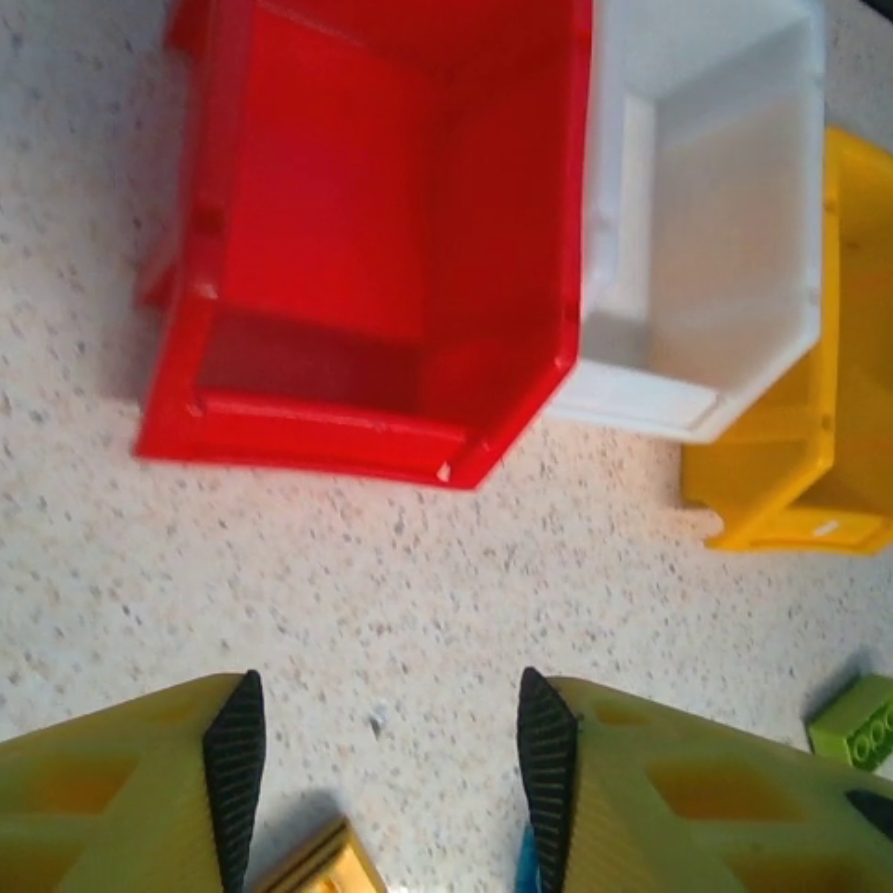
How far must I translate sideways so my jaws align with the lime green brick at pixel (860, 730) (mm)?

Right 254 mm

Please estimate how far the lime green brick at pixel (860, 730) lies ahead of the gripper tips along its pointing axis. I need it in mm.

Around 214 mm

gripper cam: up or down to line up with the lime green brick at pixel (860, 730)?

Down

